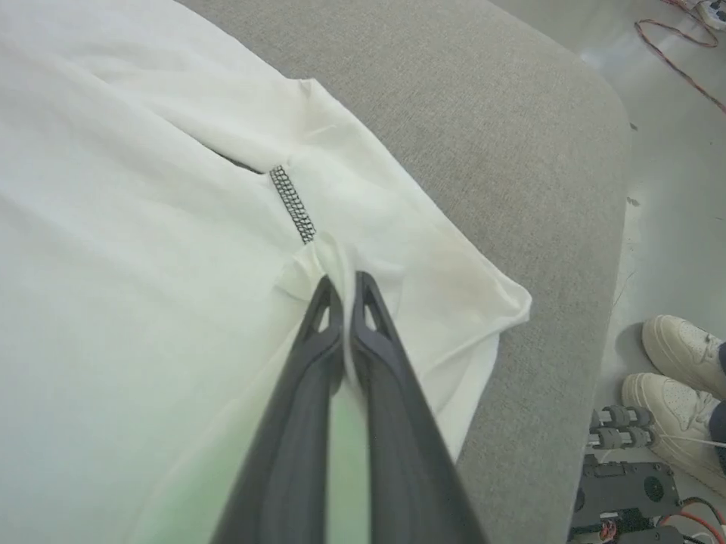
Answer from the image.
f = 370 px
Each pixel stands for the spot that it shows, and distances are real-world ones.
* **distance from point (269, 300) to point (228, 258):** 2.9 cm
* **Euclidean distance point (230, 319) to point (197, 149):** 8.9 cm
* **point (230, 319) z distance from camera:** 17.0 cm
* **point (228, 258) camera distance:** 17.8 cm
* **nearer item, point (142, 329) vs point (472, 214):** Point (142, 329)
* **measured distance point (227, 162) to point (472, 214):** 14.9 cm
